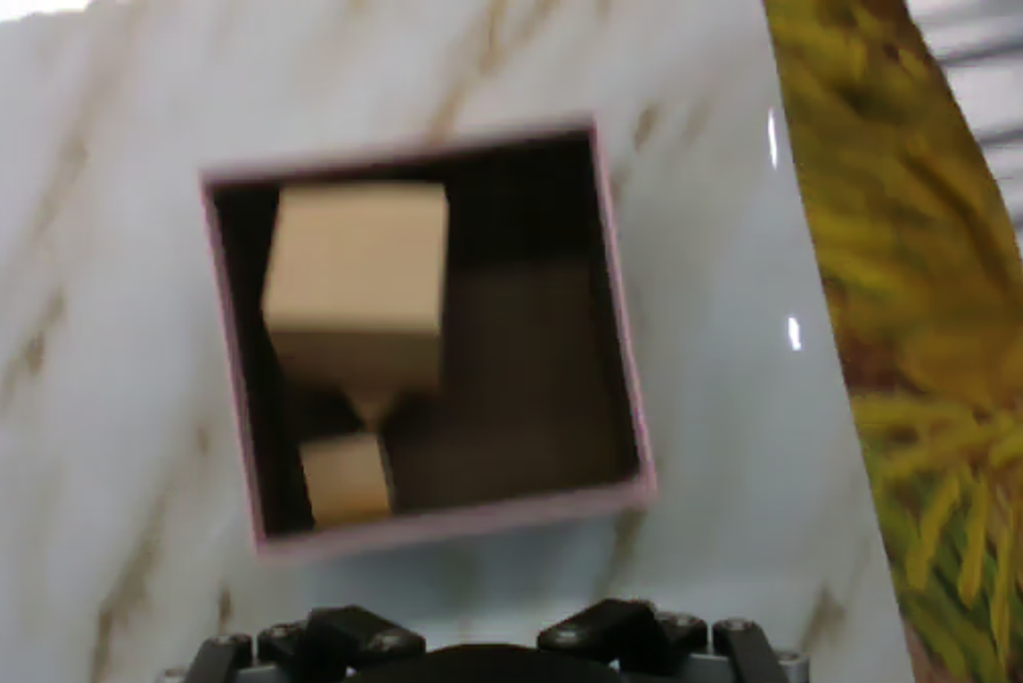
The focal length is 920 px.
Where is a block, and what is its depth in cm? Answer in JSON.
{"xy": [357, 257], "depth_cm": 32.6}
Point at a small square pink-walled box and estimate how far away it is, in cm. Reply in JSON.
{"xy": [516, 449], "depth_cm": 39.2}
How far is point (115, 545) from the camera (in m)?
0.389
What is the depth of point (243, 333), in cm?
34.7
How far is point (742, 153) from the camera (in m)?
0.398
